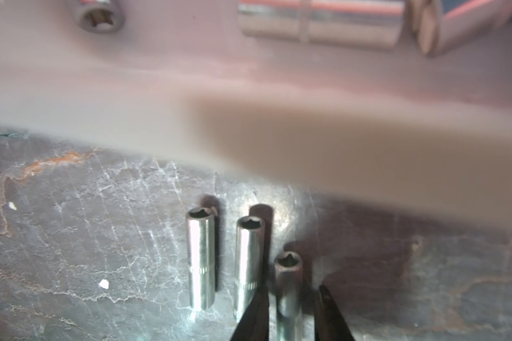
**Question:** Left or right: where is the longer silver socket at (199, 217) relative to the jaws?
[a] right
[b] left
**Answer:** b

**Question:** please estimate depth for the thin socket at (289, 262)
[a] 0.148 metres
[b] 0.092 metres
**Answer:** b

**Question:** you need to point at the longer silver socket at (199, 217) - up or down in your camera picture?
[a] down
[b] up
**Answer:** b

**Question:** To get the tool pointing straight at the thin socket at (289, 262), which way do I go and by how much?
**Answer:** 0.000 metres left; 0.017 metres up.

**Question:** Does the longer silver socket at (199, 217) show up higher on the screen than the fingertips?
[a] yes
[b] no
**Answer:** a

